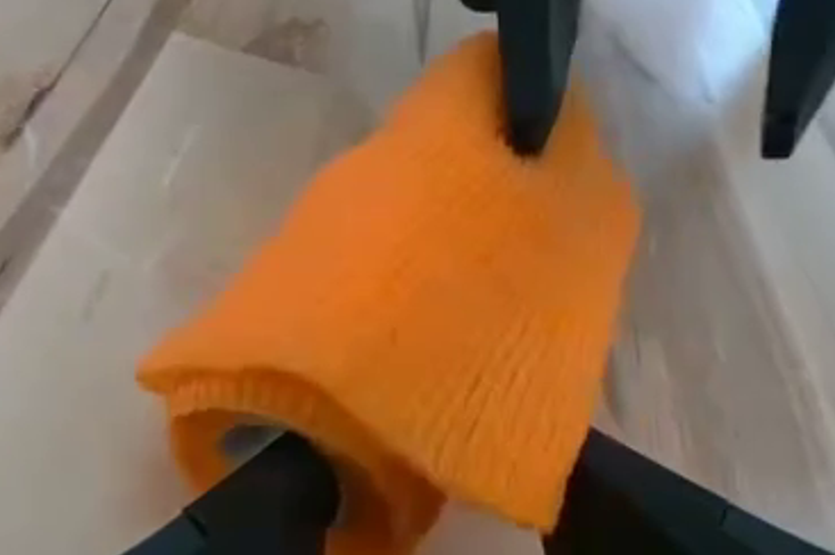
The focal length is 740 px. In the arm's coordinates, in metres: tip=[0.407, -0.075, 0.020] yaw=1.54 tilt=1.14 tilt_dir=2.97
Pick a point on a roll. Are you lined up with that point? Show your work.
Roll: pixel (422, 342)
Going straight down, the gripper lands at: (426, 454)
Offset right in the picture ≈ -0.010 m
Offset up in the picture ≈ -0.001 m
Picture right, in the arm's axes = (cos(yaw), sin(yaw)) = (cos(1.54), sin(1.54)) = (0.031, 1.000)
Picture up, in the arm's axes = (-sin(yaw), cos(yaw)) = (-1.000, 0.031)
Move = offset right × picture right + offset up × picture up = -0.010 × (0.031, 1.000) + (-0.001) × (-1.000, 0.031) = (0.001, -0.010) m
Target = tip + move = (0.407, -0.075) + (0.001, -0.010) = (0.408, -0.085) m
Distance to move = √(0.001² + (-0.010)²) = 0.010 m
Lined up (within 0.02 m)? 0.010 < 0.02, so yes
